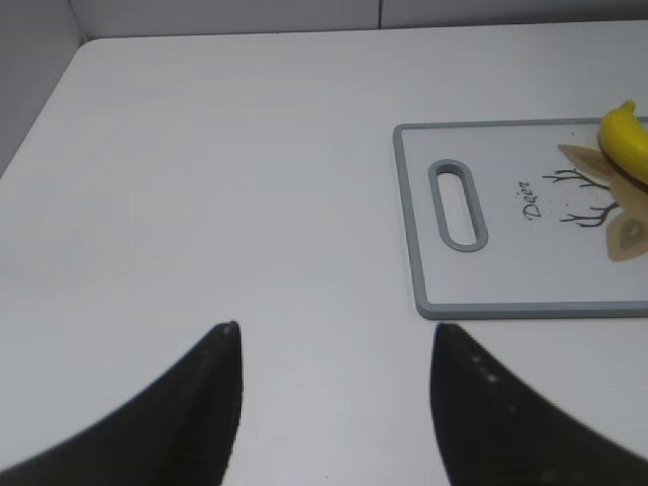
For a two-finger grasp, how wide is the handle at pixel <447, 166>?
The width of the handle at pixel <447, 166> is 0.040 metres.

